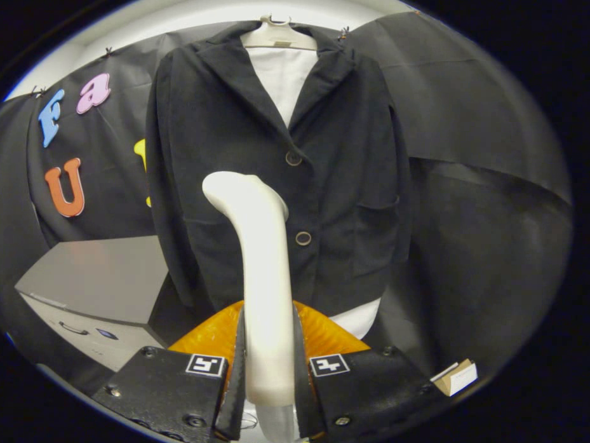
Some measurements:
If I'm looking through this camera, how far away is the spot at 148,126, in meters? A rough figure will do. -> About 0.21m
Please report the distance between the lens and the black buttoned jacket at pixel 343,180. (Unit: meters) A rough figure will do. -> About 0.27m
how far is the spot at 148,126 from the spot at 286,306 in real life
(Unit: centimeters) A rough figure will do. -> About 32cm
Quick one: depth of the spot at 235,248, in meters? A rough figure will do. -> About 0.26m
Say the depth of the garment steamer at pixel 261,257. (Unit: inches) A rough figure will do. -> About 5in
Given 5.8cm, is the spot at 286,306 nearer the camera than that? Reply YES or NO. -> NO
